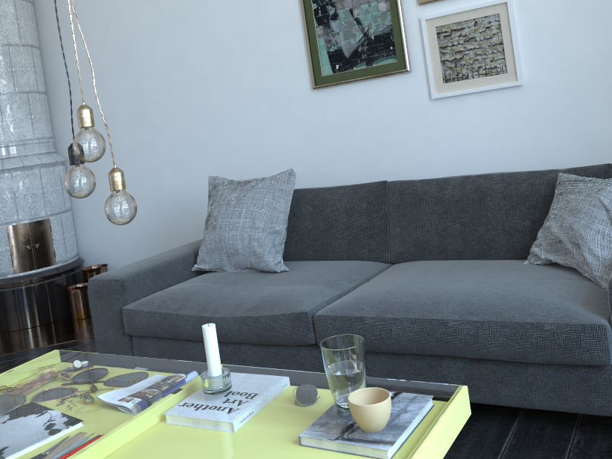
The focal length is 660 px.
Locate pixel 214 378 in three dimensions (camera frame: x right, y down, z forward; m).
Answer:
(-0.23, 0.36, 1.67)

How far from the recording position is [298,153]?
3.66m

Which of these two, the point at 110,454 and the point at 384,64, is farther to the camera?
the point at 110,454

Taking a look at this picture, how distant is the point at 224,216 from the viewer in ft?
10.4

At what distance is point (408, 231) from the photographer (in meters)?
2.98

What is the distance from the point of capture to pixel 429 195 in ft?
9.60

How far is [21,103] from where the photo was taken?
4172 millimetres

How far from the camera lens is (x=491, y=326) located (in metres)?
2.09

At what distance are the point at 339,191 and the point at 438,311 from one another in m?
1.10

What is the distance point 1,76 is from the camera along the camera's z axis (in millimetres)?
4083

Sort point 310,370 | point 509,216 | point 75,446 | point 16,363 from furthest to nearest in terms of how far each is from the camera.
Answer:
point 75,446
point 16,363
point 509,216
point 310,370

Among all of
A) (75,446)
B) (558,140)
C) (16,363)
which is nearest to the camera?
(558,140)

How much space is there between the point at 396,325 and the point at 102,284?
55.0 inches

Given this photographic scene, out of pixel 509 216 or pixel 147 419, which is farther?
pixel 147 419

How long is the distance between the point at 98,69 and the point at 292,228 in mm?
1996

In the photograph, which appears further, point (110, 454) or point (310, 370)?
point (110, 454)

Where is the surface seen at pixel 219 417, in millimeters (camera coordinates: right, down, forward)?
(-1351, 2888, 10667)

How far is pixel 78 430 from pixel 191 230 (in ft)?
21.9

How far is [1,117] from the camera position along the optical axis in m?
4.11

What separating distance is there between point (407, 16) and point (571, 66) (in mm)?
804

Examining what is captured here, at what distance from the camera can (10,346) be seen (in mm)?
3884

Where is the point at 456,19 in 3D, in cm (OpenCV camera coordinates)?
(72, -100, 307)

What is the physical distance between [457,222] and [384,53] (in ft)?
3.27
